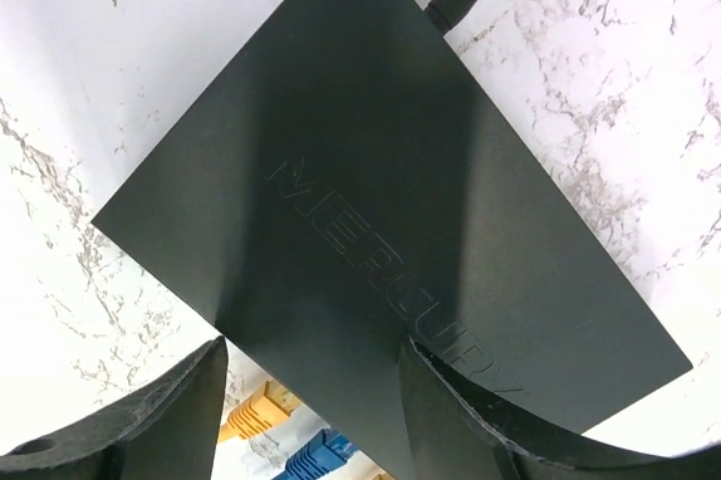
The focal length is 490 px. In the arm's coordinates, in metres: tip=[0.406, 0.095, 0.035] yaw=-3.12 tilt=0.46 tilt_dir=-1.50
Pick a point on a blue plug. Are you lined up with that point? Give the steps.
Blue plug: at (322, 455)
Spot straight below the gripper: (310, 349)
Gap right in the image: about 0.003 m
Gap up in the image: about -0.051 m
Image right, in the arm's axes = (cos(yaw), sin(yaw)) = (cos(-3.12), sin(-3.12)) = (-1.000, -0.022)
Image up, in the arm's axes = (-sin(yaw), cos(yaw)) = (0.022, -1.000)
Move = gap right * image right + gap up * image up = 0.003 * (-1.000, -0.022) + (-0.051) * (0.022, -1.000) = (-0.004, 0.051) m
New position = tip + move = (0.406, 0.095) + (-0.004, 0.051) = (0.402, 0.146) m
Length of the move = sqrt((-0.004)^2 + 0.051^2) = 0.051 m
Lined up (within 0.02 m)? 0.051 >= 0.02, so no
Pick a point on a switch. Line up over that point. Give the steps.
Switch: at (395, 223)
Spot straight below the gripper: (310, 349)
Gap right in the image: about 0.023 m
Gap up in the image: about 0.041 m
Image right, in the arm's axes = (cos(yaw), sin(yaw)) = (cos(-3.12), sin(-3.12)) = (-1.000, -0.022)
Image up, in the arm's axes = (-sin(yaw), cos(yaw)) = (0.022, -1.000)
Move = gap right * image right + gap up * image up = 0.023 * (-1.000, -0.022) + 0.041 * (0.022, -1.000) = (-0.022, -0.042) m
New position = tip + move = (0.406, 0.095) + (-0.022, -0.042) = (0.384, 0.053) m
Length of the move = sqrt((-0.022)^2 + (-0.042)^2) = 0.047 m
Lined up to begin with (within 0.02 m)? 0.047 >= 0.02, so no
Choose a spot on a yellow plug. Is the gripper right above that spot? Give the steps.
Yellow plug: at (258, 411)
Spot straight below the gripper: (310, 349)
Gap right in the image: about -0.020 m
Gap up in the image: about -0.032 m
Image right, in the arm's axes = (cos(yaw), sin(yaw)) = (cos(-3.12), sin(-3.12)) = (-1.000, -0.022)
Image up, in the arm's axes = (-sin(yaw), cos(yaw)) = (0.022, -1.000)
Move = gap right * image right + gap up * image up = -0.020 * (-1.000, -0.022) + (-0.032) * (0.022, -1.000) = (0.019, 0.032) m
New position = tip + move = (0.406, 0.095) + (0.019, 0.032) = (0.425, 0.127) m
Length of the move = sqrt(0.019^2 + 0.032^2) = 0.037 m
Lined up (within 0.02 m)? 0.037 >= 0.02, so no
